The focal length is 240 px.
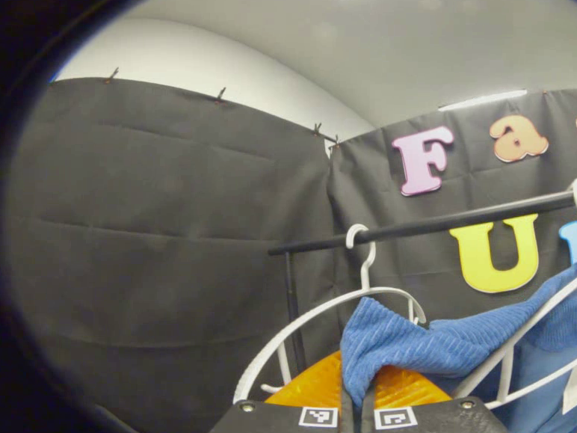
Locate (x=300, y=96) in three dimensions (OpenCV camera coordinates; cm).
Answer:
(3.7, -128.1, 200.5)

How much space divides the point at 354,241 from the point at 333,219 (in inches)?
32.42

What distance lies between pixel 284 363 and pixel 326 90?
2879 millimetres

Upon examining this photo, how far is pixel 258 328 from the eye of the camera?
740mm

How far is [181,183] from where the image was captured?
796 mm

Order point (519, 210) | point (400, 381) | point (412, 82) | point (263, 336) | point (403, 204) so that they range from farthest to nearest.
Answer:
point (412, 82) > point (403, 204) > point (263, 336) > point (519, 210) > point (400, 381)

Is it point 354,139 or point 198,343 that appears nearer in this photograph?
point 198,343

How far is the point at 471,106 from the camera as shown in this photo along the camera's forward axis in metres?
0.750

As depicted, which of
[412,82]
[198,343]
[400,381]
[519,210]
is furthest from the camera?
[412,82]

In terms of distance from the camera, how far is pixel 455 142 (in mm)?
776

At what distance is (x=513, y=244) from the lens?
496 millimetres

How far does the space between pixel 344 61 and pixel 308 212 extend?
1.987 metres

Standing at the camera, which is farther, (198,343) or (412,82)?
(412,82)

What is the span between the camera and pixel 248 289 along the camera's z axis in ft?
2.549

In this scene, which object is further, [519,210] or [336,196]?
[336,196]

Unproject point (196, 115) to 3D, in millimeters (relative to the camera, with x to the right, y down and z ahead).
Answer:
(-444, -499, 937)

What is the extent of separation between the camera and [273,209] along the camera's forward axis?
3.171ft

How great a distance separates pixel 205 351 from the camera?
2.061 ft

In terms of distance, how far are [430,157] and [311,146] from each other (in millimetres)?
653

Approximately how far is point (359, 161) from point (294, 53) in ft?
6.094

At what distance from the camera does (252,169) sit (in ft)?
3.264

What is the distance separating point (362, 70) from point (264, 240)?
2.216 meters

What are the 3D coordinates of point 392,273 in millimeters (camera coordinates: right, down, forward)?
(379, 243, 801)
